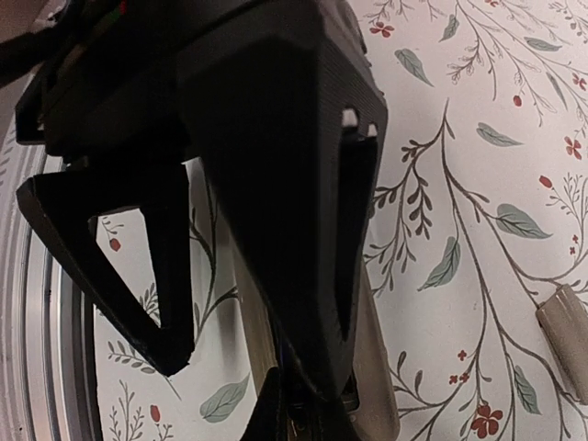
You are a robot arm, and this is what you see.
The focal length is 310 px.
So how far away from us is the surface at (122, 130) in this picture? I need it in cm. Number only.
6.4
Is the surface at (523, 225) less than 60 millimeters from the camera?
no
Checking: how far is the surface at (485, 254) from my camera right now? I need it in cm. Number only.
11.7
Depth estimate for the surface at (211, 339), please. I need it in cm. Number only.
12.5
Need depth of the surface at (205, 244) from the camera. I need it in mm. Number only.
138
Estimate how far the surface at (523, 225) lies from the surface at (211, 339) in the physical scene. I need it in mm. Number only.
149
